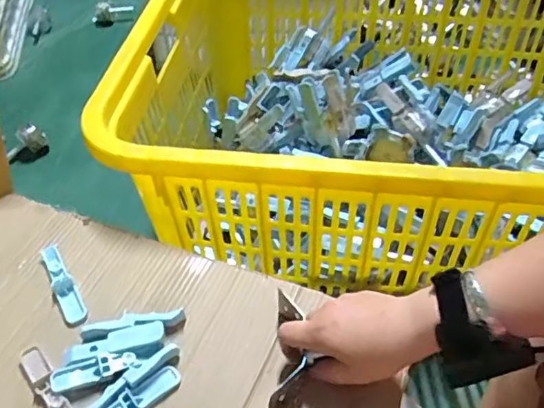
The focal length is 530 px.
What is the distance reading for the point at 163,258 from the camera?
0.581 m

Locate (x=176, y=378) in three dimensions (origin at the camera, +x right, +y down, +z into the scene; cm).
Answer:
(-8.7, 15.9, 48.4)

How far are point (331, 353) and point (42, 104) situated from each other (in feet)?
4.374

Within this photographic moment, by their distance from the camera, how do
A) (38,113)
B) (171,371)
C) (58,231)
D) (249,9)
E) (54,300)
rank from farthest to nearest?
(38,113)
(249,9)
(58,231)
(54,300)
(171,371)

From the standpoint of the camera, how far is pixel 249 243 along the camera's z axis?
2.345 ft

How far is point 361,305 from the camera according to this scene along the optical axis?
0.443 m

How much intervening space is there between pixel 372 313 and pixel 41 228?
39.7 cm

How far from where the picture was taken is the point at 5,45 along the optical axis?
1.458 meters

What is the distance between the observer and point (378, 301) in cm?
44.6

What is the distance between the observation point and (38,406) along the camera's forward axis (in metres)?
0.475

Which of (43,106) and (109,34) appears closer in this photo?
(43,106)

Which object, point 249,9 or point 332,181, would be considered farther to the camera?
point 249,9

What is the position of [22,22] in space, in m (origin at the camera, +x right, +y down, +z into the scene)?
(-0.735, -0.535, 1.569)

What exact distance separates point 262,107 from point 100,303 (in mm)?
499

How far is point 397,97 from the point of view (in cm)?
89.9

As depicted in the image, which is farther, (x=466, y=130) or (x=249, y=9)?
(x=249, y=9)

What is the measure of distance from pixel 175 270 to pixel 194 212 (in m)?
0.127

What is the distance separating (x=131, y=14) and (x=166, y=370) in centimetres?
136.7

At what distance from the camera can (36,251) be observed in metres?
0.590

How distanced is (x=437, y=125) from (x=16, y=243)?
66.1 cm

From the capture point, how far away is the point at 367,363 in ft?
1.377

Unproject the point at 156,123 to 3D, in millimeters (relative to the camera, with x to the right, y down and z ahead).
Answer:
(-173, -121, 795)

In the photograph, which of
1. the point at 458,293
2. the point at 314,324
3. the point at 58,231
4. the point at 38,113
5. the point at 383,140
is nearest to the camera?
the point at 458,293
